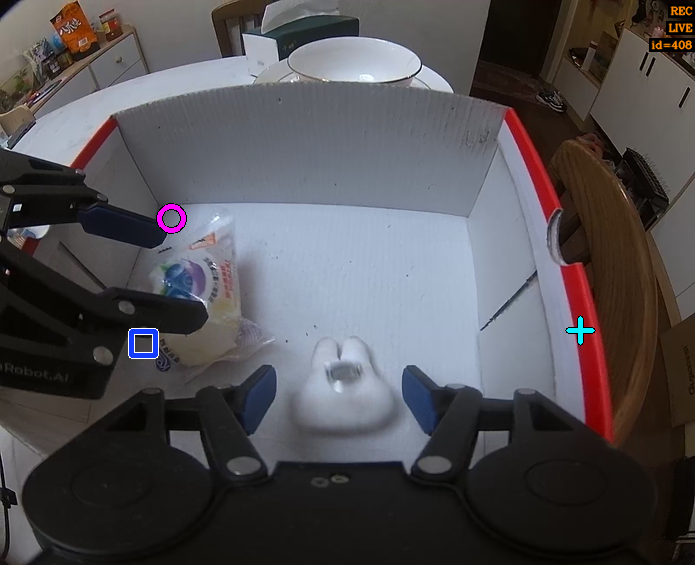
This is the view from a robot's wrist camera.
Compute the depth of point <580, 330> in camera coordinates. 3.7in from the camera.
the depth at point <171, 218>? Point <171, 218> sits about 9.8in away.
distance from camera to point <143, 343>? Point <143, 343> sits about 7.8in away.
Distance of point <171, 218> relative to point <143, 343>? Somewhere around 4.5in.
